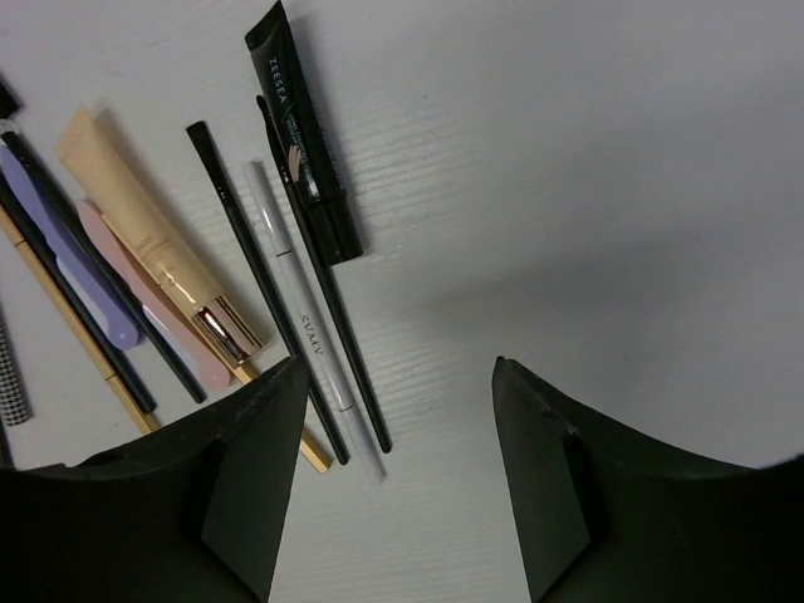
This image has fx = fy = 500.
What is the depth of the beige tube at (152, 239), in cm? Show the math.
Real span ≈ 12.6 cm
Endpoints: (67, 126), (243, 360)
Span in pixels = √((243 - 67)² + (360 - 126)²) = 293 px
Distance from the camera = focal length × real span / span in pixels = 500 × 12.6 / 293 = 21.5 cm
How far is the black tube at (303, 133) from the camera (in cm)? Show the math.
Real span ≈ 1.6 cm
Endpoints: (280, 142), (320, 128)
Span in pixels = √((320 - 280)² + (142 - 128)²) = 42 px
Distance from the camera = focal length × real span / span in pixels = 500 × 1.6 / 42 = 19.0 cm
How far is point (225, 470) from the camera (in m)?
0.09
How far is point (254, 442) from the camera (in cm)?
10.3
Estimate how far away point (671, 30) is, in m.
0.17
